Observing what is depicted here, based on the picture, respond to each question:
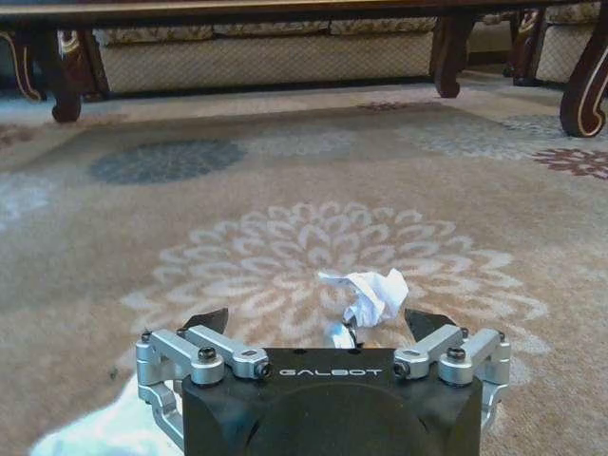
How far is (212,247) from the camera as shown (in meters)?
0.511

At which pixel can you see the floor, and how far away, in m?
(285, 190), 0.685 m

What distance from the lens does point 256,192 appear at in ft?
2.253

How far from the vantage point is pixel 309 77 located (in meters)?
1.893

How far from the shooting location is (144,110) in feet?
5.107

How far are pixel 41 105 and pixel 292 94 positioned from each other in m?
1.222

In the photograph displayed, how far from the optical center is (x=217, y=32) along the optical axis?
1.763 m

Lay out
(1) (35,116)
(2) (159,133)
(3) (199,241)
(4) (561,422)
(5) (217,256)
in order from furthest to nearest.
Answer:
(1) (35,116), (2) (159,133), (3) (199,241), (5) (217,256), (4) (561,422)

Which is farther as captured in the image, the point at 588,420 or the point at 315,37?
the point at 315,37

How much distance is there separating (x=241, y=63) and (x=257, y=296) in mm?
1685

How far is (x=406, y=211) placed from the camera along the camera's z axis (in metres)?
0.589

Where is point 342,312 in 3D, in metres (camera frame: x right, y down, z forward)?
(0.045, 0.084, 0.382)

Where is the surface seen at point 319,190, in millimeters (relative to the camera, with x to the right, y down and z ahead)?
(39, -74, 683)

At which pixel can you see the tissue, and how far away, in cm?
(369, 294), 35.0 cm

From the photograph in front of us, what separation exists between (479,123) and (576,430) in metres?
1.032

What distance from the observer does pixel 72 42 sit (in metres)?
1.684

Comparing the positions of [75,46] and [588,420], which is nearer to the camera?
[588,420]

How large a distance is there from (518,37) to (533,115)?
833mm

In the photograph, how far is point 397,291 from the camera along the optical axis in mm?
350
